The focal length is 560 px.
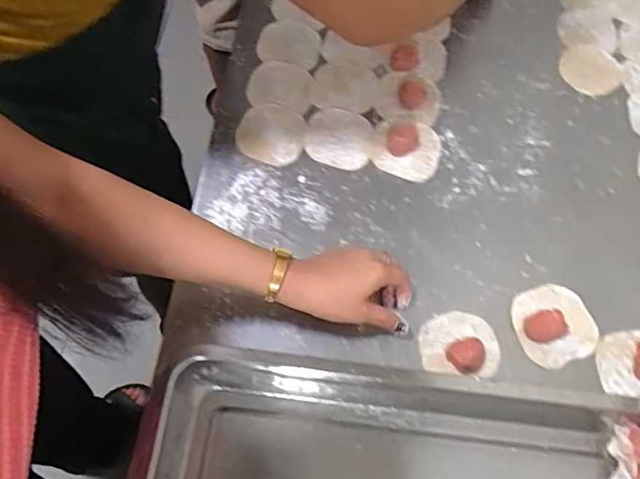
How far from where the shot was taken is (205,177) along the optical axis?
63.8 cm

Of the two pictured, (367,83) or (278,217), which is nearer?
(278,217)

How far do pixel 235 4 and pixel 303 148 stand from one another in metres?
0.667

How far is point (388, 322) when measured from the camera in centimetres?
53.5

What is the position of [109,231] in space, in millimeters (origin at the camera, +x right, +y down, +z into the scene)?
(-166, -6, 438)

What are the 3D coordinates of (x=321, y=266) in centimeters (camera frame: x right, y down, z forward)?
(0.2, 2.5, 50.5)

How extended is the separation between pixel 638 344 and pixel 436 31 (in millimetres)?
452

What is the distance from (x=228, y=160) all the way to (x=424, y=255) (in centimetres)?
25.0

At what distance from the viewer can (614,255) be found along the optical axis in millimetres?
602

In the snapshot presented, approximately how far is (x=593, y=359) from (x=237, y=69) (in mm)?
530

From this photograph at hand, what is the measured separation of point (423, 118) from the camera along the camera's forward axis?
26.68 inches

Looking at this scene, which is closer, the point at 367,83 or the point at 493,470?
the point at 493,470

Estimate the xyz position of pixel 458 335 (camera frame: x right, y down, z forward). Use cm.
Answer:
(14.0, 9.6, 55.8)

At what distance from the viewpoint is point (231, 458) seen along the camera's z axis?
508 millimetres

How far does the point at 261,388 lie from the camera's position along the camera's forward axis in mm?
522

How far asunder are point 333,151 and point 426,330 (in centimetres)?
23.5

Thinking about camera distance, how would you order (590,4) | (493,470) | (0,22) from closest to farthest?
(0,22) < (493,470) < (590,4)

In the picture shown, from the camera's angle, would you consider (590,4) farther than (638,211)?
Yes

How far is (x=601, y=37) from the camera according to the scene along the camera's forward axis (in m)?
0.743

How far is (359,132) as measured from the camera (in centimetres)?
66.7

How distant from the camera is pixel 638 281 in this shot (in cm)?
58.7

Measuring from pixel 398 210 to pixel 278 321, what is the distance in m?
0.185

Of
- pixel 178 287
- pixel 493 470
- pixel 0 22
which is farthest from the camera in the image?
pixel 178 287
